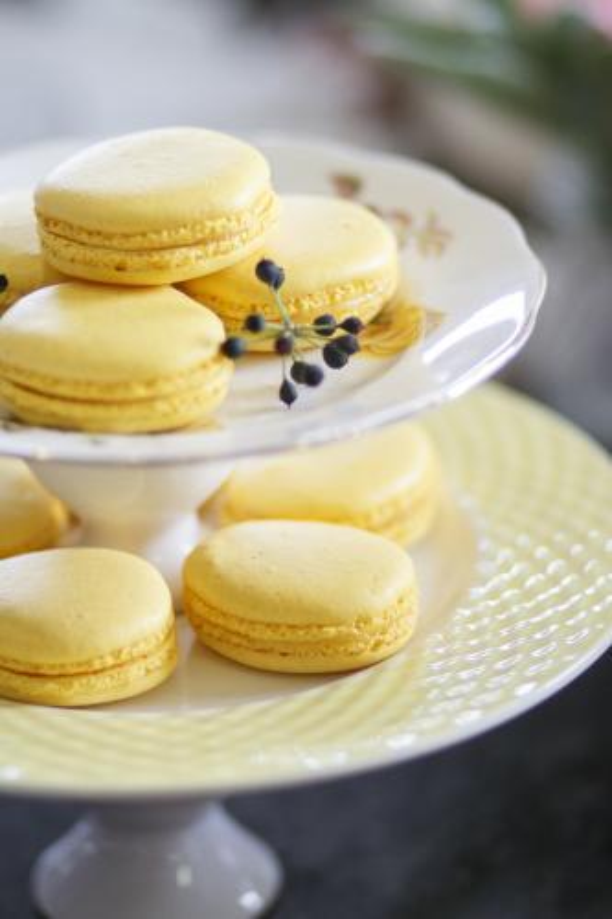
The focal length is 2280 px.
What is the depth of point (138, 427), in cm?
42.0
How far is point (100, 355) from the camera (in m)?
0.42
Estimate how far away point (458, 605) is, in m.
0.48
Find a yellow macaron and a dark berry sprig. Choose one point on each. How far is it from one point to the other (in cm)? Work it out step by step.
Yellow macaron: pixel (155, 206), depth ≈ 43.2 cm
Dark berry sprig: pixel (294, 337), depth ≈ 44.1 cm
Gap across the image ≈ 3.6 cm
Depth gap = 44.1 - 43.2 = 0.9 cm
Straight-line distance = √(gap across the image² + depth gap²) = √(3.6² + 0.9²) = 3.7 cm
